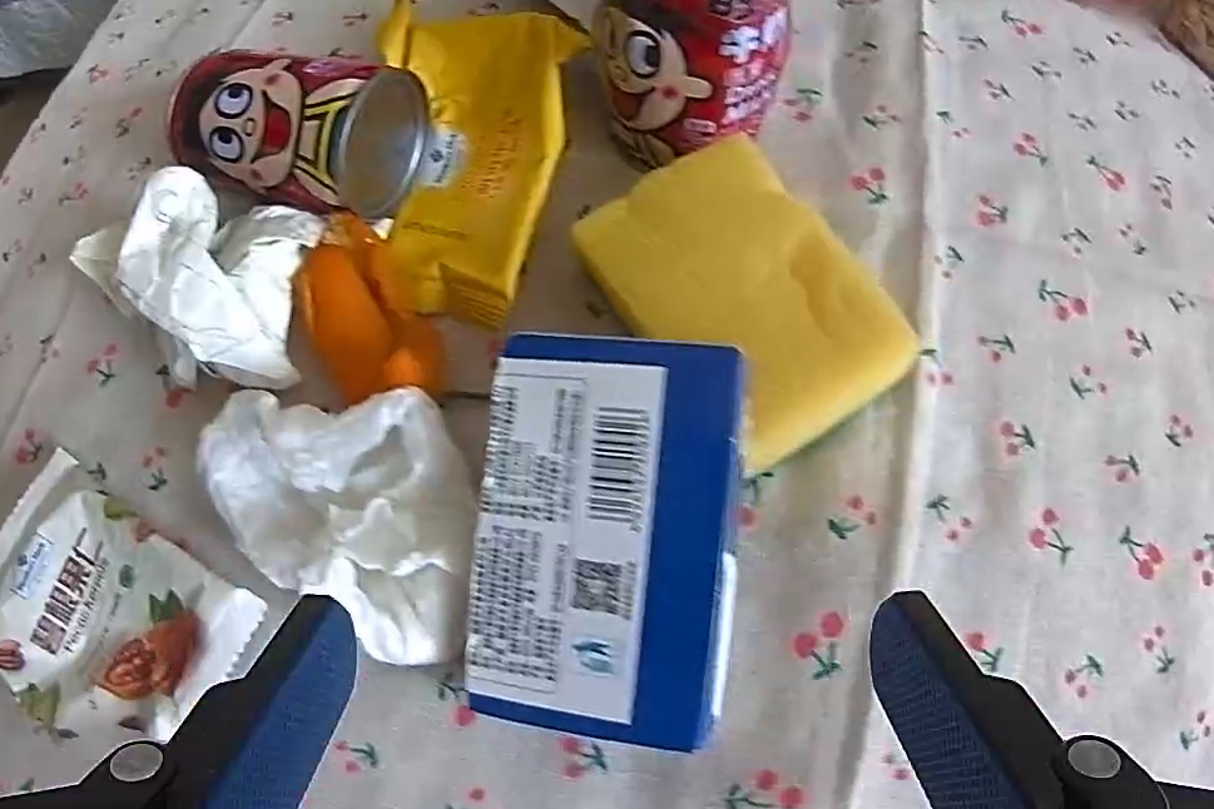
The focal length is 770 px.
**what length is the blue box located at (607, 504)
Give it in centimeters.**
9.1 cm

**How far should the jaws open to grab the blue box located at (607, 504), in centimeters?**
5.8 cm

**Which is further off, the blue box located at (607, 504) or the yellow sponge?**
The yellow sponge

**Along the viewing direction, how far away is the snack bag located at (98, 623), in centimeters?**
19.1 cm

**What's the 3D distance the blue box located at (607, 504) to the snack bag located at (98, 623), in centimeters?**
16.5 cm

